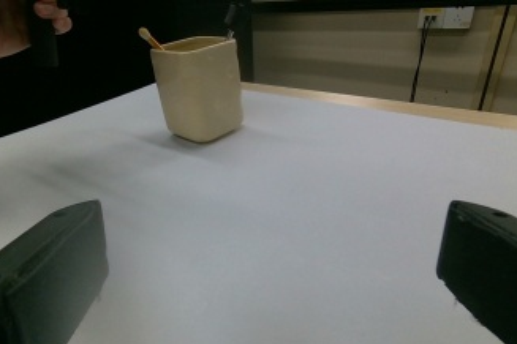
### What's the range from the camera to the wooden stick? I need it in centimetres. Format: JSON
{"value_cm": 39.8}

### The cup — depth? I need it in centimetres. Format: JSON
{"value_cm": 38.0}

### Planning a pinch grasp on the cup: how wide is it? I need it in centimetres. Format: JSON
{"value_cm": 9.8}

